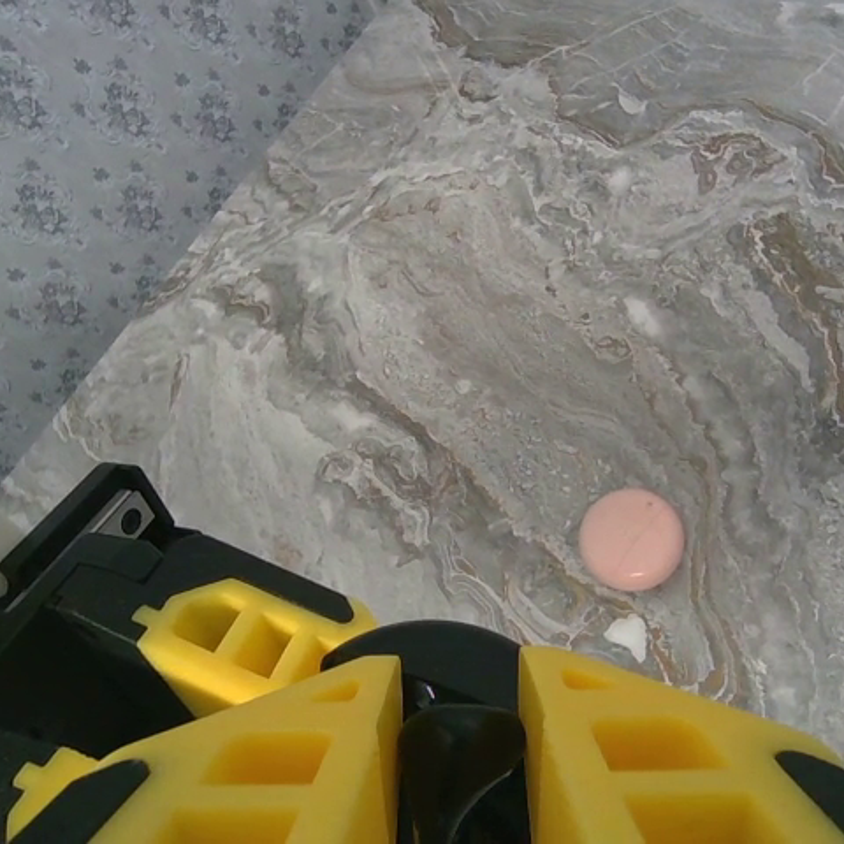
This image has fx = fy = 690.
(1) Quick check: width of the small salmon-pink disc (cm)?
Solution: 4.9 cm
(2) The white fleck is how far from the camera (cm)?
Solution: 32.3 cm
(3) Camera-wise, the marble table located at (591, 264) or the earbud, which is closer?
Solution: the earbud
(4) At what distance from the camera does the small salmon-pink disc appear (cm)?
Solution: 32.1 cm
